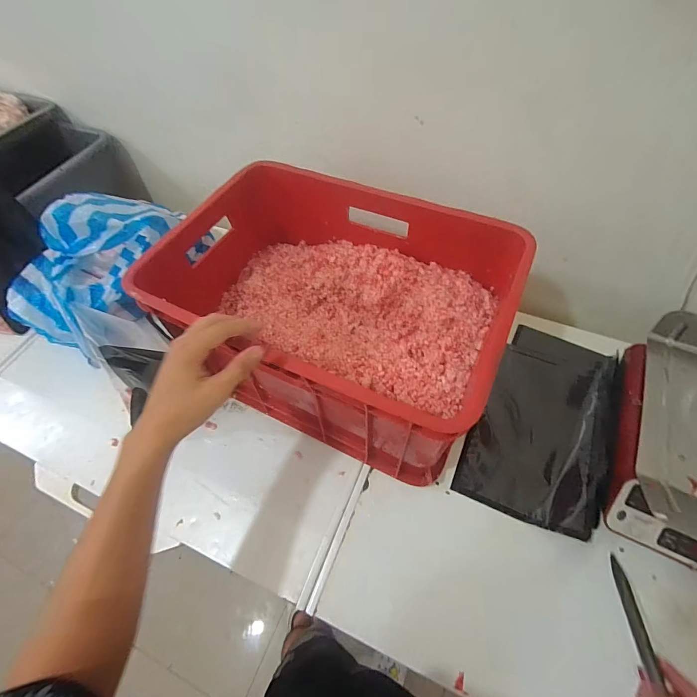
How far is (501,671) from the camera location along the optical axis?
0.475 m

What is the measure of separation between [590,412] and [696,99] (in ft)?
1.535

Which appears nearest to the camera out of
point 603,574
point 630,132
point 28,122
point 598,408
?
point 603,574

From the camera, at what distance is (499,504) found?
56.9 centimetres

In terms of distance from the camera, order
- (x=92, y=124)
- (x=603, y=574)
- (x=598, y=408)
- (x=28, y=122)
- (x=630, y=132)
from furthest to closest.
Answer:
(x=92, y=124), (x=28, y=122), (x=598, y=408), (x=630, y=132), (x=603, y=574)

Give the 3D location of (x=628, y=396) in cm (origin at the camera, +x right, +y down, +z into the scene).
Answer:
(44.8, 7.6, 58.2)

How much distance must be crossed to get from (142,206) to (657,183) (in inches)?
35.42

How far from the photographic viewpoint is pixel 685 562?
0.491 m

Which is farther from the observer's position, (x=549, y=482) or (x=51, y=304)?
(x=51, y=304)

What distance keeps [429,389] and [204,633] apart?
1.367 meters

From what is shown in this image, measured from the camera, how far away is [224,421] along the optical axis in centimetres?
67.0

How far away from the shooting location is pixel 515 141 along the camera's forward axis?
66.9 centimetres

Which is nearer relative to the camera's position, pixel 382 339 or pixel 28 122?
pixel 382 339

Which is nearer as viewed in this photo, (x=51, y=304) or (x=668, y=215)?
(x=668, y=215)

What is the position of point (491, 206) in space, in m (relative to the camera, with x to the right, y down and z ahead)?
(0.299, -0.298, 0.762)

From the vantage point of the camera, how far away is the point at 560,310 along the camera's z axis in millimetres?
803

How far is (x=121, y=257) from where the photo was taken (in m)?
0.680

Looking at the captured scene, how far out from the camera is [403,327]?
678 mm

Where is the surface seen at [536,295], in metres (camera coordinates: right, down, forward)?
(0.426, -0.119, 0.820)

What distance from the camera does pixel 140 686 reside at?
1209 millimetres

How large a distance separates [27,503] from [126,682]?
3.256 ft

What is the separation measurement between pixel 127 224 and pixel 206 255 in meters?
0.140

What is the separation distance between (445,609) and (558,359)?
500mm
